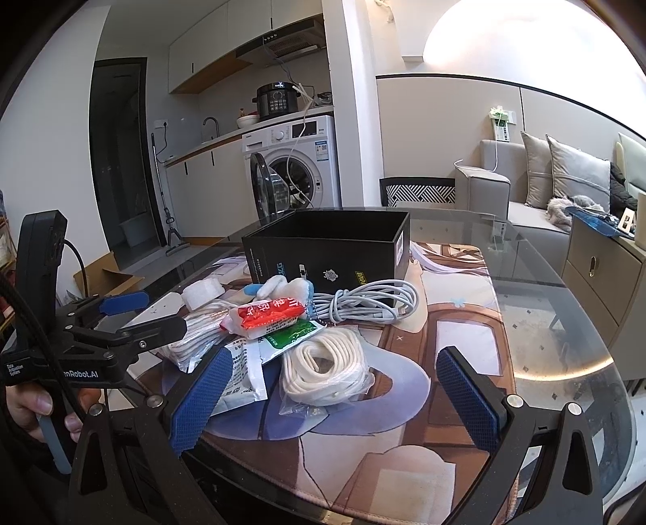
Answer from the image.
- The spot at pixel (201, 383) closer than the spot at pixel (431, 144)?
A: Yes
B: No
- A
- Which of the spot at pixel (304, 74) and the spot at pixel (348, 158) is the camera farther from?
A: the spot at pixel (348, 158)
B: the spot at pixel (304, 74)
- B
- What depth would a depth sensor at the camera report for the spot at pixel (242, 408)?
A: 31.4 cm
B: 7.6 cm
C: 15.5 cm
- C
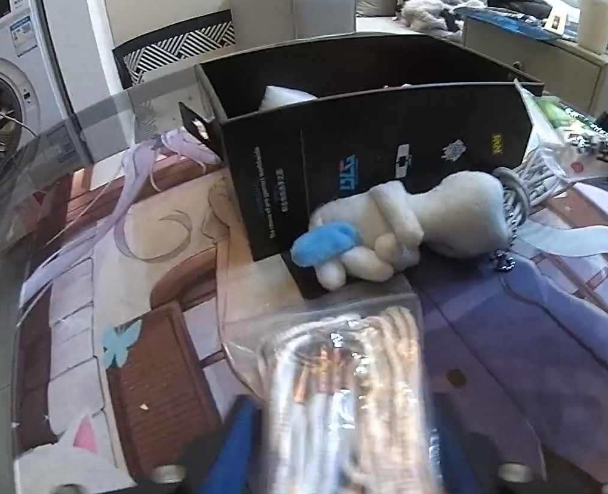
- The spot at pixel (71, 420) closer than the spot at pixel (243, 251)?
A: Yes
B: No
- A
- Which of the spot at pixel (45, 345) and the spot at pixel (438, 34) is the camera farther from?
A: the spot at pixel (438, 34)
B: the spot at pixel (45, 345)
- A
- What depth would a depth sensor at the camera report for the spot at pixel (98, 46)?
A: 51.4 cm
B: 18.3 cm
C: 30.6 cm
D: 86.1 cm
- D
